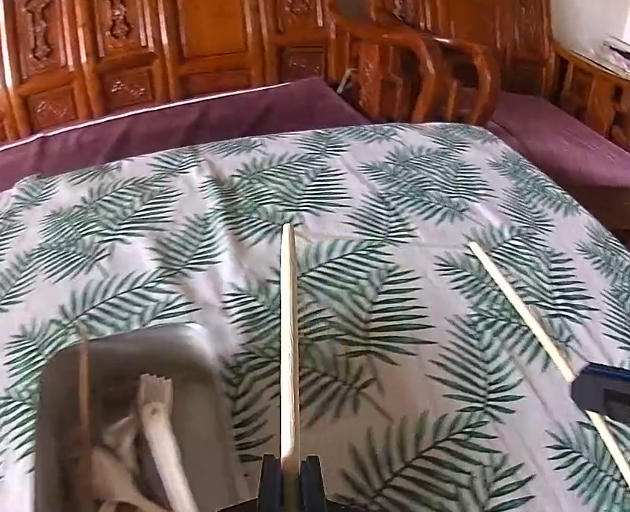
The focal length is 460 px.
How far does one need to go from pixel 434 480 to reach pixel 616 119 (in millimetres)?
1410

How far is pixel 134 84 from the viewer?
1.136 metres

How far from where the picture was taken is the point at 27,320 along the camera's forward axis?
0.369 metres

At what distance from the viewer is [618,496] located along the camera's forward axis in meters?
0.251

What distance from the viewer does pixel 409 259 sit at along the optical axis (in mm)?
451

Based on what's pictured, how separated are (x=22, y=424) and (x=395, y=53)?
3.041 ft

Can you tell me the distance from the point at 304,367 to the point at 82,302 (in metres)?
0.221

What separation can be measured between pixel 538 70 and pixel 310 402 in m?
1.592

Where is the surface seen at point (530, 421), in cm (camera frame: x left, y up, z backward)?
(-16.9, -11.8, -30.6)

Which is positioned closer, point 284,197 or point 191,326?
point 191,326

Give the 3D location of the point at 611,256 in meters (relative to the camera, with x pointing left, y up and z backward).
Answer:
(-0.378, 0.020, -0.497)

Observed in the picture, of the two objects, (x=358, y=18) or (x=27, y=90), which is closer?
(x=27, y=90)

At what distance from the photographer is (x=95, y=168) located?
1.967 ft

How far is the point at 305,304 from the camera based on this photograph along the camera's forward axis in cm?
39.2

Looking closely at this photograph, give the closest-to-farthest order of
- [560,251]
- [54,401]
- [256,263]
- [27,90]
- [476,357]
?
1. [54,401]
2. [476,357]
3. [256,263]
4. [560,251]
5. [27,90]

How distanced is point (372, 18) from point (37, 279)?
1.203 metres

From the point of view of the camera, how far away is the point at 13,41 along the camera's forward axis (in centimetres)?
96.6

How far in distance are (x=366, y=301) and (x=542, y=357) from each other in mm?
165

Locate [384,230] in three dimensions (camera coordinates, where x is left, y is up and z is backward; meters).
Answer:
(-0.074, 0.029, -0.489)

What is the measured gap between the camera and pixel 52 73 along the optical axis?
103.9 cm

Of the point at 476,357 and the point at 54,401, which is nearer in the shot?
the point at 54,401

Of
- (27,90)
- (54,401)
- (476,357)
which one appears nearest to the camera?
(54,401)

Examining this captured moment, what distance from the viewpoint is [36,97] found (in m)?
1.052
